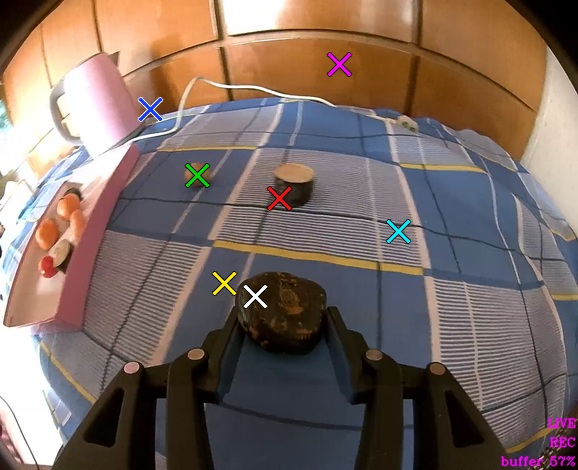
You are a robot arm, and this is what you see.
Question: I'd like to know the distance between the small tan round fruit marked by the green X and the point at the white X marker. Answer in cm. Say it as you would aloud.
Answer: sixteen centimetres

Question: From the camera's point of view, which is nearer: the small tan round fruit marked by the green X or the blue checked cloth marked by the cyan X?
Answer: the blue checked cloth

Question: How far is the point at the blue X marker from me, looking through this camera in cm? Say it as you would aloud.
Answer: forty-two centimetres

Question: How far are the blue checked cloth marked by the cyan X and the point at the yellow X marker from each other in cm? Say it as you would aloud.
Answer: fourteen centimetres

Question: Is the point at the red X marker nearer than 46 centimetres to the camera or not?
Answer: yep

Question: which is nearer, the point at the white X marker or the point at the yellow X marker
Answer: the point at the white X marker

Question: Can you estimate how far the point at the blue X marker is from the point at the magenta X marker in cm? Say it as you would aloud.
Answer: forty-seven centimetres

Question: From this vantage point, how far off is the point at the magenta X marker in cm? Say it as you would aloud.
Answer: thirty centimetres

